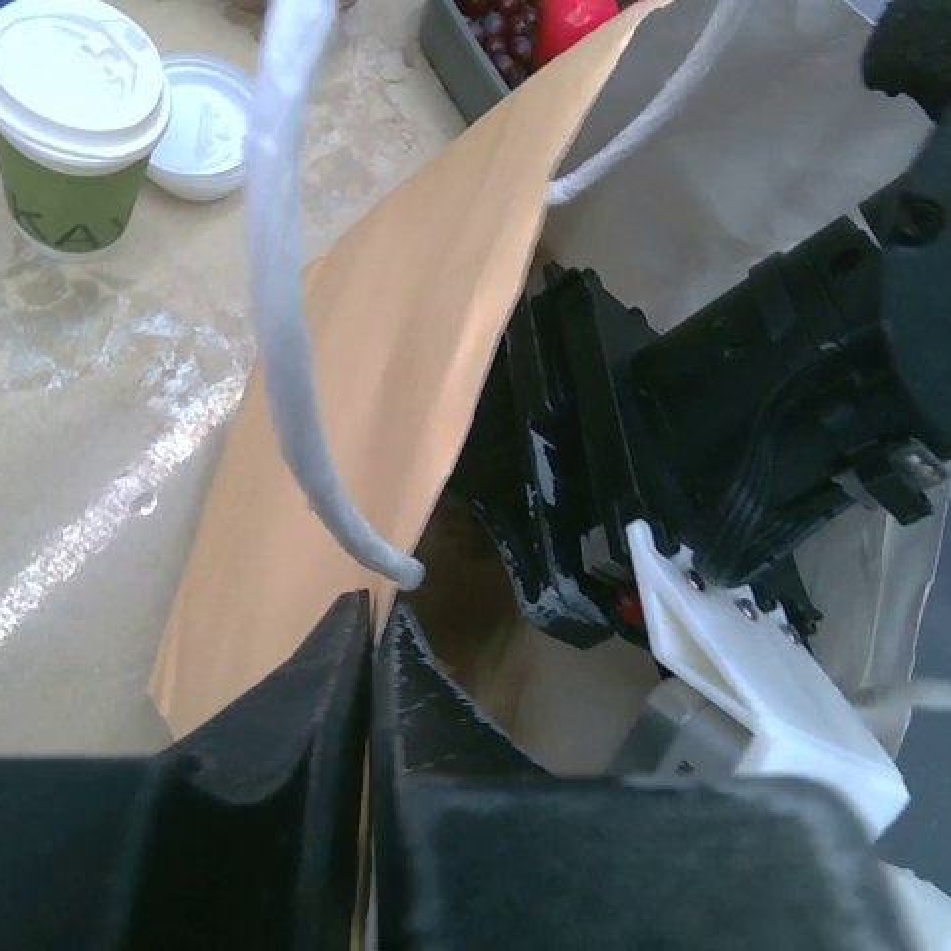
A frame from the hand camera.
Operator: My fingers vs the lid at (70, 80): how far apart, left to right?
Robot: left: 149 millimeters
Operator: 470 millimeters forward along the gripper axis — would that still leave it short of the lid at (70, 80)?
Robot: no
